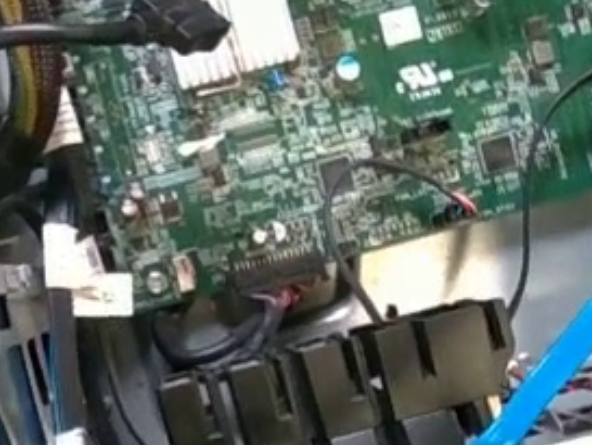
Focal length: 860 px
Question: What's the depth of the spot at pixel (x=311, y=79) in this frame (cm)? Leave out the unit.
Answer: 32.0

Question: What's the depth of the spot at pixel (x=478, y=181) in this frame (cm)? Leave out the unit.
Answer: 32.6

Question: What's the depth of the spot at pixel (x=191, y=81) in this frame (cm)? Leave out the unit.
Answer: 30.5

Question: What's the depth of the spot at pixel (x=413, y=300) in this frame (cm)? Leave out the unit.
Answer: 33.8

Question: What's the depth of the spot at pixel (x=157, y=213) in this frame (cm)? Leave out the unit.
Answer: 30.9

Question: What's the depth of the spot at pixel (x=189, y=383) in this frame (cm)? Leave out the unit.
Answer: 23.7

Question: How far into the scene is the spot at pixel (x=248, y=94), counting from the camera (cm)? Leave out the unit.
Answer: 31.6

